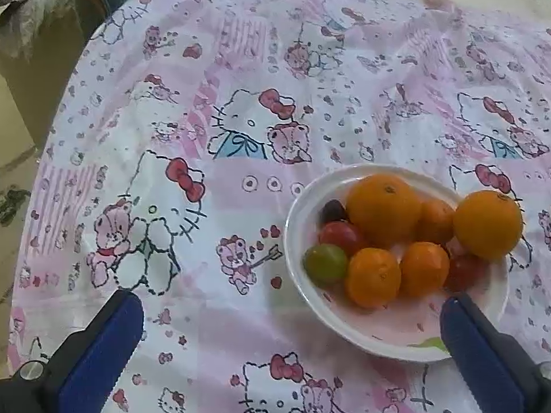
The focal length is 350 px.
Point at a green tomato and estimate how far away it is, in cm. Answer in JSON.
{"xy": [324, 262], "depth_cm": 25.2}
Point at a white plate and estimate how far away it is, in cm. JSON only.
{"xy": [404, 332], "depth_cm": 24.0}
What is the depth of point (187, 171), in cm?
31.5
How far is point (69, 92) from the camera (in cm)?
34.7
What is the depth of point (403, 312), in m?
0.257
